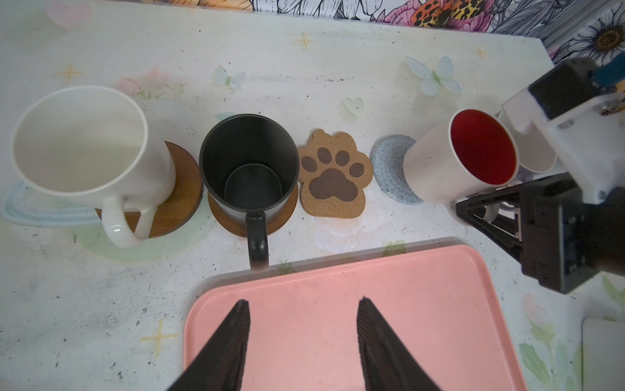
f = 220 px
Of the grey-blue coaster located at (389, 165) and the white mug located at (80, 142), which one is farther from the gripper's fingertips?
the grey-blue coaster

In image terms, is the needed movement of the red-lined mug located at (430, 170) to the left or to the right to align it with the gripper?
left

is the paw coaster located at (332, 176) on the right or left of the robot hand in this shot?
right

